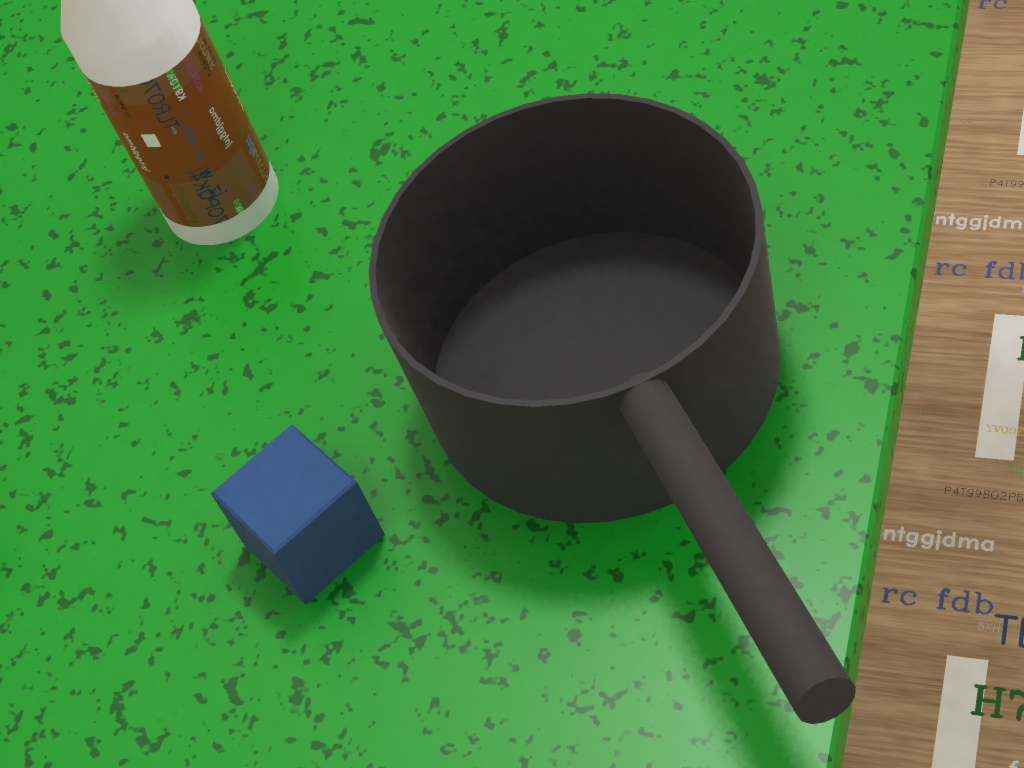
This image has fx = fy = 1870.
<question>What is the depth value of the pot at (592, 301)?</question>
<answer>88.7 cm.</answer>
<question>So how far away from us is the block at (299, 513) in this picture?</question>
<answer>80.0 cm.</answer>
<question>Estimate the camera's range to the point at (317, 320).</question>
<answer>92.3 cm.</answer>
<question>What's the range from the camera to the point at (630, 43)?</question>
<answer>98.7 cm.</answer>
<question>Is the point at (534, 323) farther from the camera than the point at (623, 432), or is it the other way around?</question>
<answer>The point at (534, 323).</answer>
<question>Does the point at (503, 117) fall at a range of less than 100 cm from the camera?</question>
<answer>Yes.</answer>
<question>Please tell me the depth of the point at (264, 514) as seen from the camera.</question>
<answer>80.3 cm.</answer>
